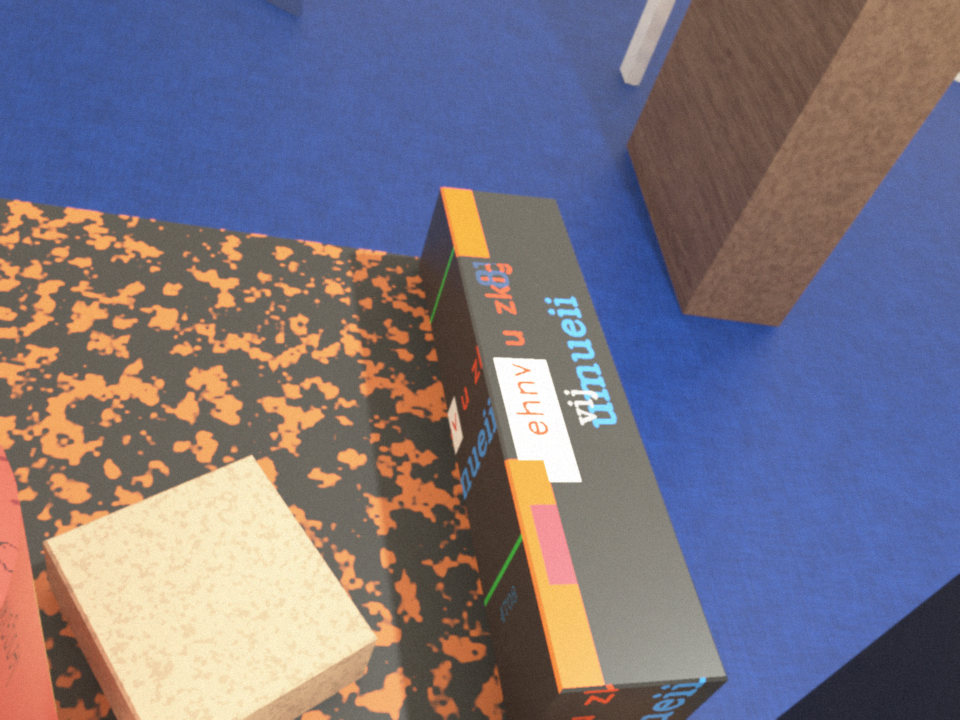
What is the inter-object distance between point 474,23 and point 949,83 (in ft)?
3.653

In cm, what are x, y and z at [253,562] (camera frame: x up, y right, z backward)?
(-5.0, -5.5, -22.3)

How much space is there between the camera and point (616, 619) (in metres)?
0.222

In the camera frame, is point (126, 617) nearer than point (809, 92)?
Yes

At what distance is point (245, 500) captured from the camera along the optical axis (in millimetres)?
234

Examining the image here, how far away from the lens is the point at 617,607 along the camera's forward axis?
0.735ft

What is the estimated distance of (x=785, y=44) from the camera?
1.320 m

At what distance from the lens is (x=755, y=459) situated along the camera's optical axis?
1.358 metres

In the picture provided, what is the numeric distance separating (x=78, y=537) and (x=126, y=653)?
0.032 m

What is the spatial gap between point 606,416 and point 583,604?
0.208ft

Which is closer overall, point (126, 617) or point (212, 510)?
point (126, 617)

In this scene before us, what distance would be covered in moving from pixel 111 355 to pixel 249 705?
0.130 metres

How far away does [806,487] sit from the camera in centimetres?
134.6

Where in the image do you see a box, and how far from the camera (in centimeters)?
(208, 604), 21.3 centimeters

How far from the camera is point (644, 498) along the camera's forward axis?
0.820 feet

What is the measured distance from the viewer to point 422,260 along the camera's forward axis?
0.343 m

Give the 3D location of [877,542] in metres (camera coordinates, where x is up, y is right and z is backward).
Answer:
(-0.262, 0.571, -1.309)

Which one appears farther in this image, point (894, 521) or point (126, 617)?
point (894, 521)
